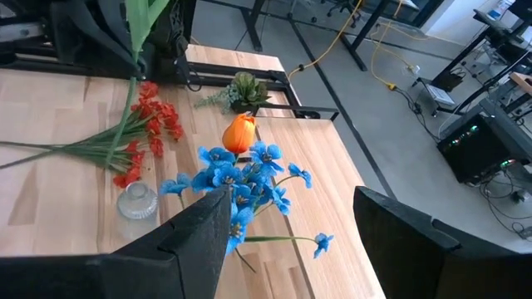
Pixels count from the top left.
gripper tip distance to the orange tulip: 18.3 centimetres.
